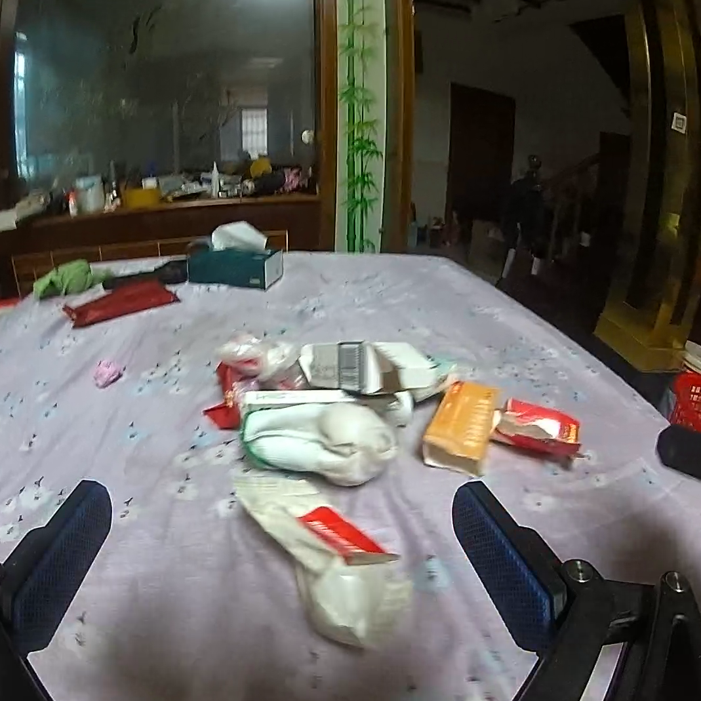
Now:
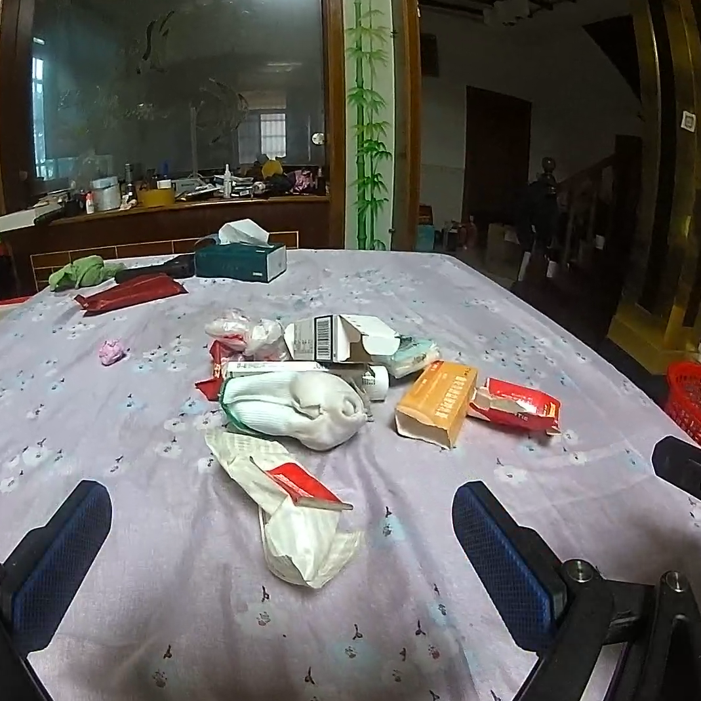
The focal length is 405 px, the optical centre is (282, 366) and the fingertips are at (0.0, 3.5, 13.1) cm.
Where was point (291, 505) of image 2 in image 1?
[341, 565]
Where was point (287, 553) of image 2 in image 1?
[339, 614]
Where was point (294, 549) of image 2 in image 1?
[345, 609]
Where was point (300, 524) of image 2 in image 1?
[351, 584]
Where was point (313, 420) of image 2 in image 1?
[345, 458]
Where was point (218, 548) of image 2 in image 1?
[255, 608]
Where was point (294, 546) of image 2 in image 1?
[346, 607]
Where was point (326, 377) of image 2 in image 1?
[356, 410]
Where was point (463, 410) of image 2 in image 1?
[488, 436]
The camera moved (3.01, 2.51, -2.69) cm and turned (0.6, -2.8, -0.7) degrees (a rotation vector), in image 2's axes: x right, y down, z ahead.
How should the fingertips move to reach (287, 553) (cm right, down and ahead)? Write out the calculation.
In image 1: (339, 614)
Lens distortion: too large to triangulate
Depth by eye ≈ 18.5 cm
Right of the camera ≈ 0.2 cm
Down from the camera ≈ 9.2 cm
From the fingertips = (right, down, depth) − fingertips = (0.2, 9.2, 18.5) − (0.0, 3.5, 13.1) = (0.2, 5.7, 5.4) cm
If I closed now, would that point be between the fingertips? no
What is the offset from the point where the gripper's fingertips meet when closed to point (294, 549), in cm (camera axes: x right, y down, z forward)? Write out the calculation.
In image 1: (345, 609)
Lens distortion: too large to triangulate
Depth by eye ≈ 18.5 cm
Right of the camera ≈ 0.6 cm
Down from the camera ≈ 9.0 cm
From the fingertips = (right, down, depth) − fingertips = (0.6, 9.0, 18.5) − (0.0, 3.5, 13.1) = (0.6, 5.5, 5.4) cm
If I closed now, would that point be between the fingertips? no
